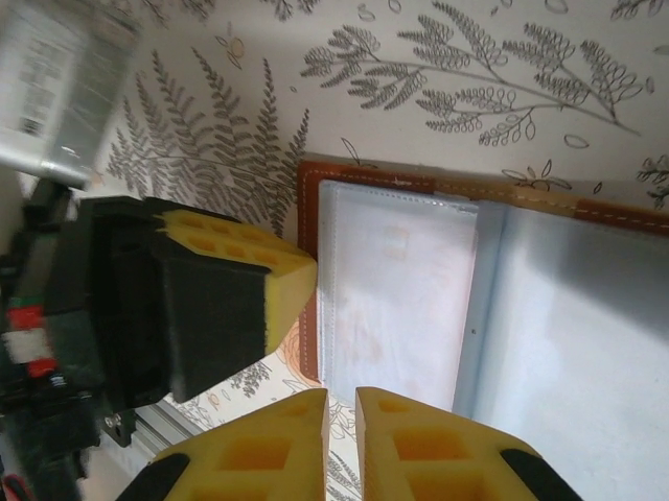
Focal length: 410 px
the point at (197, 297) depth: 127 millimeters
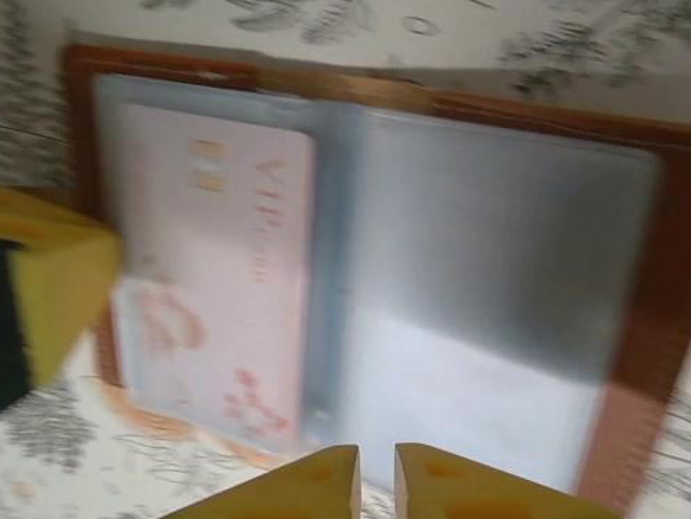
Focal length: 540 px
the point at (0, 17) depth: 153 millimeters
